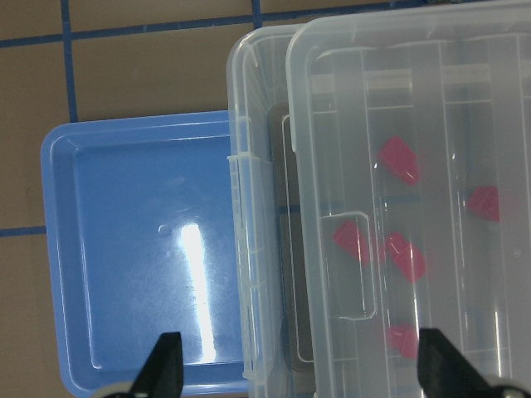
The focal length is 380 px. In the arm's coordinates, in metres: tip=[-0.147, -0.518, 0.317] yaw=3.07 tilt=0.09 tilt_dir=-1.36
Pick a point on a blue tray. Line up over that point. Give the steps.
Blue tray: pixel (138, 205)
Spot straight below the gripper: (284, 241)
Gap right in the image ≈ -0.182 m
Gap up in the image ≈ 0.045 m
Image right, in the arm's axes = (cos(yaw), sin(yaw)) = (cos(3.07), sin(3.07)) = (-0.997, 0.072)
Image up, in the arm's axes = (-sin(yaw), cos(yaw)) = (-0.072, -0.997)
Move = gap right · image right + gap up · image up = -0.182 · (-0.997, 0.072) + 0.045 · (-0.072, -0.997) = (0.178, -0.058) m
New position = tip + move = (-0.147, -0.518) + (0.178, -0.058) = (0.031, -0.576) m
Length of the move = √(0.178² + (-0.058)²) = 0.187 m
Lined up before moving (within 0.02 m)? 0.187 ≥ 0.02, so no
